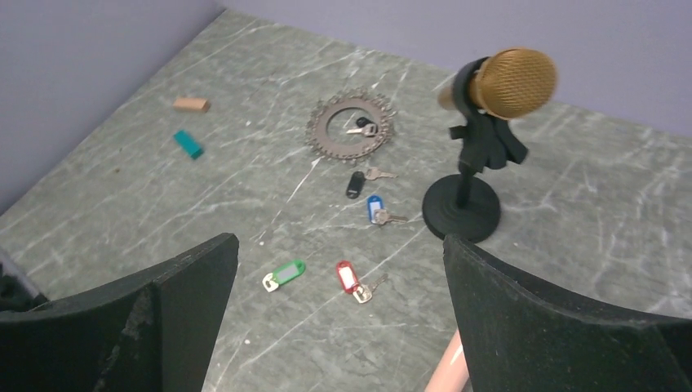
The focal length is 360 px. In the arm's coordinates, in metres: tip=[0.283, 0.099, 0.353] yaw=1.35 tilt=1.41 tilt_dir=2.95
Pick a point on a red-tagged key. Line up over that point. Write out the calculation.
Red-tagged key: pixel (344, 269)
Spot straight below the gripper: (398, 349)
Error right in the picture: about -0.070 m
Error up in the picture: about 0.105 m
Picture right, in the arm's axes = (cos(yaw), sin(yaw)) = (cos(1.35), sin(1.35)) = (0.219, 0.976)
Picture up, in the arm's axes = (-sin(yaw), cos(yaw)) = (-0.976, 0.219)
Move = error right * picture right + error up * picture up = -0.070 * (0.219, 0.976) + 0.105 * (-0.976, 0.219) = (-0.118, -0.045) m
Target = tip + move = (0.283, 0.099) + (-0.118, -0.045) = (0.165, 0.054) m
Distance to move = sqrt((-0.118)^2 + (-0.045)^2) = 0.126 m
Already lined up (within 0.02 m)? 0.126 >= 0.02, so no
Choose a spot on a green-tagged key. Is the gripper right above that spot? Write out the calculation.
Green-tagged key: pixel (291, 269)
Spot straight below the gripper: (398, 349)
Error right in the picture: about -0.147 m
Error up in the picture: about 0.107 m
Picture right, in the arm's axes = (cos(yaw), sin(yaw)) = (cos(1.35), sin(1.35)) = (0.219, 0.976)
Picture up, in the arm's axes = (-sin(yaw), cos(yaw)) = (-0.976, 0.219)
Move = error right * picture right + error up * picture up = -0.147 * (0.219, 0.976) + 0.107 * (-0.976, 0.219) = (-0.137, -0.120) m
Target = tip + move = (0.283, 0.099) + (-0.137, -0.120) = (0.146, -0.021) m
Distance to move = sqrt((-0.137)^2 + (-0.120)^2) = 0.182 m
Lined up (within 0.02 m)? 0.182 >= 0.02, so no
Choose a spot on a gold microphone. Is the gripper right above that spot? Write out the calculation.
Gold microphone: pixel (512, 83)
Spot straight below the gripper: (398, 349)
Error right in the picture: about 0.103 m
Error up in the picture: about 0.120 m
Picture right, in the arm's axes = (cos(yaw), sin(yaw)) = (cos(1.35), sin(1.35)) = (0.219, 0.976)
Picture up, in the arm's axes = (-sin(yaw), cos(yaw)) = (-0.976, 0.219)
Move = error right * picture right + error up * picture up = 0.103 * (0.219, 0.976) + 0.120 * (-0.976, 0.219) = (-0.095, 0.127) m
Target = tip + move = (0.283, 0.099) + (-0.095, 0.127) = (0.188, 0.226) m
Distance to move = sqrt((-0.095)^2 + 0.127^2) = 0.159 m
Lined up (within 0.02 m)? 0.159 >= 0.02, so no
